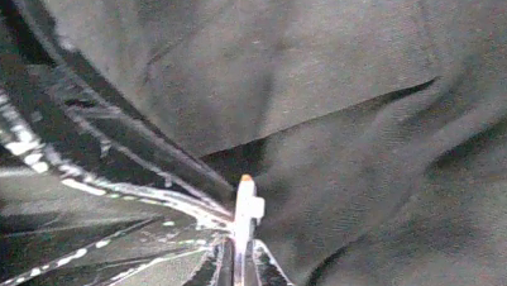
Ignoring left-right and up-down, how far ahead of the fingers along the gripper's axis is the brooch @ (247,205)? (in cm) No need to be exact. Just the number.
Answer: 1
